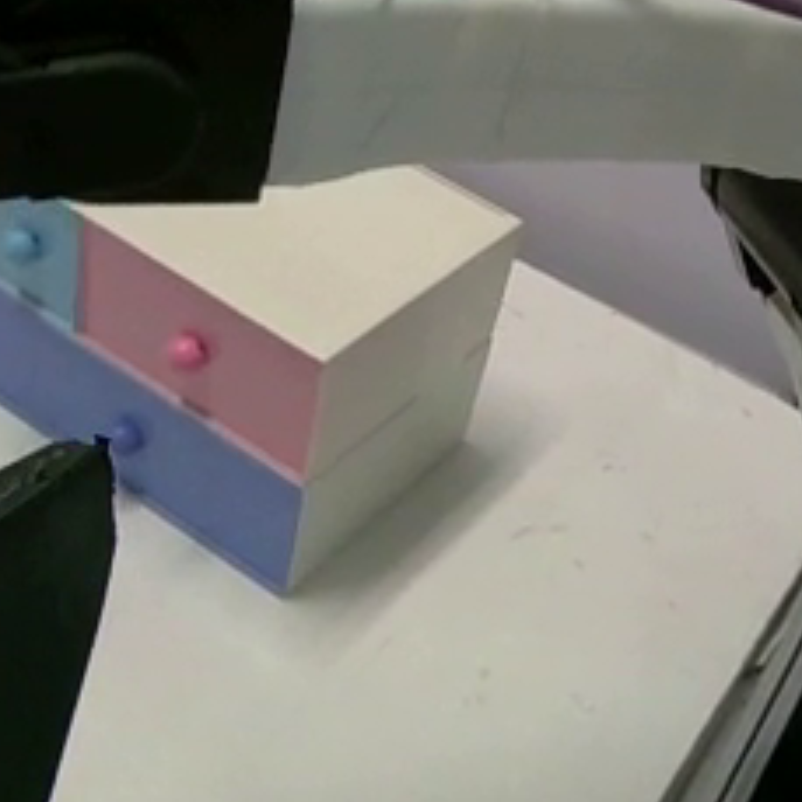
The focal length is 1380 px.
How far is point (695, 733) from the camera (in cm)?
69.8
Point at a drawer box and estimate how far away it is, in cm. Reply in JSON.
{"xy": [264, 365], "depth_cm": 63.3}
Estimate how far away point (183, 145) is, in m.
0.297
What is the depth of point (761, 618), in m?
0.772
